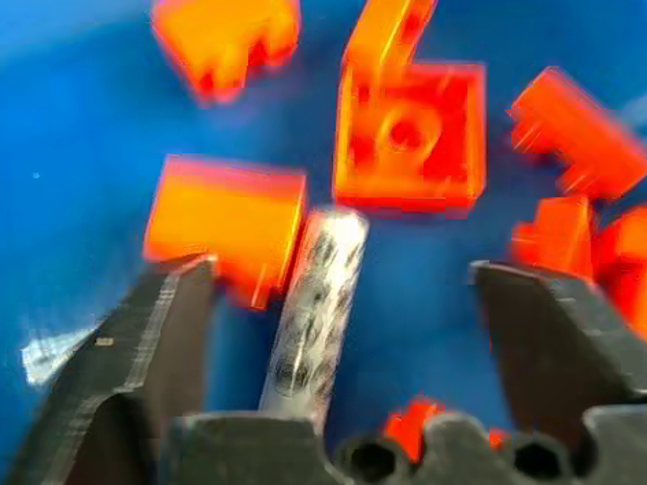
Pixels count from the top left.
At what distance from the camera does pixel (380, 206) appear?
Options: 3.3 inches | 12.3 inches | 7.9 inches | 5.1 inches
5.1 inches
distance camera pixel (3, 266)
Options: 1.9 inches | 5.1 inches | 3.1 inches | 8.2 inches
5.1 inches
Give an estimate of the distance between pixel (385, 392) and pixel (215, 280).
Options: 1.7 inches | 0.7 inches | 1.1 inches | 0.5 inches
1.7 inches
Report the depth value at pixel (385, 392).
Options: 4.6 inches | 2.7 inches | 7.8 inches
4.6 inches
